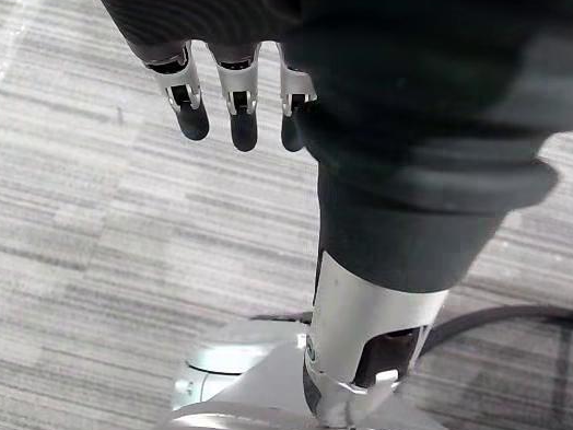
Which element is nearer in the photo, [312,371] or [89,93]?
[312,371]

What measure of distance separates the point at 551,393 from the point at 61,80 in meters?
0.982

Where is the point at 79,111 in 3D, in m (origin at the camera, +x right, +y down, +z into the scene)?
(-0.373, -0.186, 0.595)

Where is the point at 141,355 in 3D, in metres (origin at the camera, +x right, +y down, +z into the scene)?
(-0.221, 0.214, 0.492)

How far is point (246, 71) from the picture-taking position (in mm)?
151

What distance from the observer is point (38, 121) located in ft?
1.911

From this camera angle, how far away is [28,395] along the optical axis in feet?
1.503

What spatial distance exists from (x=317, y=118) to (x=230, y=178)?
534 mm

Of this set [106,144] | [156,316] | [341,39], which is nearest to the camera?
[341,39]

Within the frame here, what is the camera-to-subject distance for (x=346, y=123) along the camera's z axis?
6.1cm

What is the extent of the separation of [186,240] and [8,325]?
11.36 inches

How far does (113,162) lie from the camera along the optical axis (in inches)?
22.56

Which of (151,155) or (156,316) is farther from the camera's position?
(151,155)

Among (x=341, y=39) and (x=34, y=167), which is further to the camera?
(x=34, y=167)

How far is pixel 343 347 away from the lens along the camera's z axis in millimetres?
85

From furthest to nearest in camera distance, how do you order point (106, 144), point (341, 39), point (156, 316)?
point (106, 144) → point (156, 316) → point (341, 39)

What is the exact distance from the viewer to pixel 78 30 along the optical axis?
646 millimetres

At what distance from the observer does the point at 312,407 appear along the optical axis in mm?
108

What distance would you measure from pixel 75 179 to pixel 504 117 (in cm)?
64.1

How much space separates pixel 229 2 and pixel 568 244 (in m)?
0.739

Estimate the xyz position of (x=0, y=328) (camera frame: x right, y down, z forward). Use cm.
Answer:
(-43.0, 17.1, 48.0)

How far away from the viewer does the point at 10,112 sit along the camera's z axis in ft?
1.912

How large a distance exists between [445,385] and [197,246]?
1.471 feet
